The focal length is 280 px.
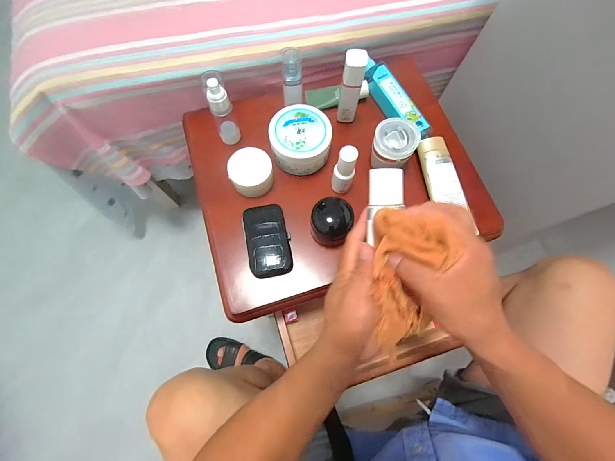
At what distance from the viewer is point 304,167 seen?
0.441m

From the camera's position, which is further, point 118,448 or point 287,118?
point 118,448

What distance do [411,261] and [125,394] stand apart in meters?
0.899

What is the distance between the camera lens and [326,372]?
29.1 centimetres

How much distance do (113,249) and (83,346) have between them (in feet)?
0.980

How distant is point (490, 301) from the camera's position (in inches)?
9.88

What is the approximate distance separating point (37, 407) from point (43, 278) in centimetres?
38.6

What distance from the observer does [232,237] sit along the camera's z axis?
43.8 centimetres

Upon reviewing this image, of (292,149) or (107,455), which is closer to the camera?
(292,149)

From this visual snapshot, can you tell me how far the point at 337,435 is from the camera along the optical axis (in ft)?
1.452

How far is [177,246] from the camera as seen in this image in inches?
38.15

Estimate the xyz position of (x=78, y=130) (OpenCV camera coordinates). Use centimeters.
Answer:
(-42.7, -18.7, 52.7)

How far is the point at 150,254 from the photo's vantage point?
93.1cm

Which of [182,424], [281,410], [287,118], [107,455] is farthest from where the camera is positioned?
[107,455]

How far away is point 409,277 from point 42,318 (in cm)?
109.1

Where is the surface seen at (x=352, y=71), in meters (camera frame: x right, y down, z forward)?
(0.065, -0.228, 0.406)

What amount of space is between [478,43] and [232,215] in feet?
2.066

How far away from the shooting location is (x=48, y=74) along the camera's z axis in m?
0.446

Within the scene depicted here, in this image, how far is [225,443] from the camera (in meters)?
0.296

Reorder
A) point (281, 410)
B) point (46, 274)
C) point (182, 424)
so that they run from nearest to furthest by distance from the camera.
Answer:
1. point (281, 410)
2. point (182, 424)
3. point (46, 274)

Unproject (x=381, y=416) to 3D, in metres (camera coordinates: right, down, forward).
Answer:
(0.195, 0.486, 0.741)

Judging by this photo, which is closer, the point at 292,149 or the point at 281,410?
the point at 281,410

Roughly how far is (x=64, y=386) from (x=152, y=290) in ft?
1.088
